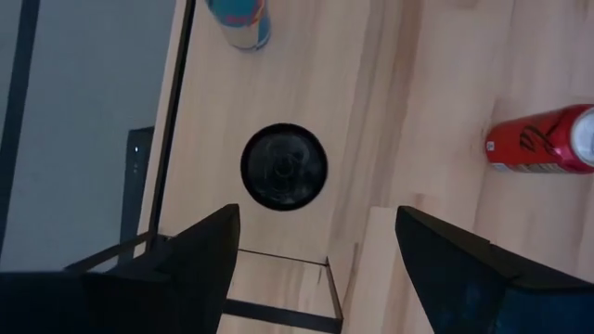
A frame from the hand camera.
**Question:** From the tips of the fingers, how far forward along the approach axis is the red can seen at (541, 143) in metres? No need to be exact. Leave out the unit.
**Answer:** 0.18

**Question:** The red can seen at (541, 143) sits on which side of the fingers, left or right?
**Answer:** right

